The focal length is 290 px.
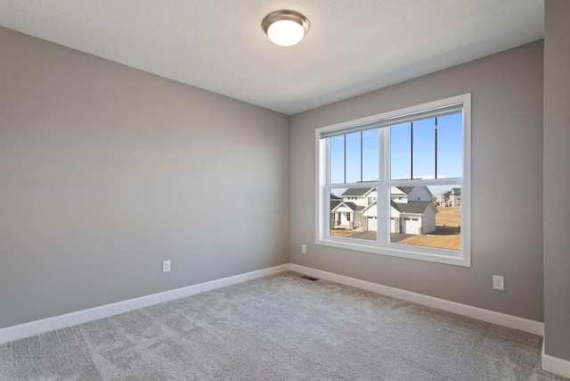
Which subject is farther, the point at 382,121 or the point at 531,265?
the point at 382,121

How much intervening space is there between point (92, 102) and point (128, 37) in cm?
71

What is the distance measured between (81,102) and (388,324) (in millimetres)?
3348

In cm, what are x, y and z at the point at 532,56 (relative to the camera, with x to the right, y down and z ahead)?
(205, -111, 239)

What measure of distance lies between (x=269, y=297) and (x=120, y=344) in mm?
1486

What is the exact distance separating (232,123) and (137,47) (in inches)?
55.9

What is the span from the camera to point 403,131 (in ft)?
10.9

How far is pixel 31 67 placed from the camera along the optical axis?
2.33 m

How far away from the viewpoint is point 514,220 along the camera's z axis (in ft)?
8.07

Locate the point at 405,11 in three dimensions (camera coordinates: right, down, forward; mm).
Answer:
(841, -1248, 2006)

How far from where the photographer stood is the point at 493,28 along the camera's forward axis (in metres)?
2.20

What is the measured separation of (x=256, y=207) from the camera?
399 centimetres

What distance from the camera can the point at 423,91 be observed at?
3.03 m

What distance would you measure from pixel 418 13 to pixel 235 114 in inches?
93.4

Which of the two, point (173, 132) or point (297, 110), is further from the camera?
point (297, 110)

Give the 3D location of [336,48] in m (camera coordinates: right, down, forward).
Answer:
(0.44, -1.23, 2.50)

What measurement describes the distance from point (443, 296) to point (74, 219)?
351cm

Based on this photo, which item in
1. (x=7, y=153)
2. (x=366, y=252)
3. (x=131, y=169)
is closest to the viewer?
(x=7, y=153)

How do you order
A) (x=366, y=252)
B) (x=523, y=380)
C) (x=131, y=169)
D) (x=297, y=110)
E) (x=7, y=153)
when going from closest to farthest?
(x=523, y=380), (x=7, y=153), (x=131, y=169), (x=366, y=252), (x=297, y=110)

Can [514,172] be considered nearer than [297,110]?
Yes

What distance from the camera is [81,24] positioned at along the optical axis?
218 centimetres

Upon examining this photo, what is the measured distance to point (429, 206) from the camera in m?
3.14

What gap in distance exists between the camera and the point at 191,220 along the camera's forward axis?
3.31 meters
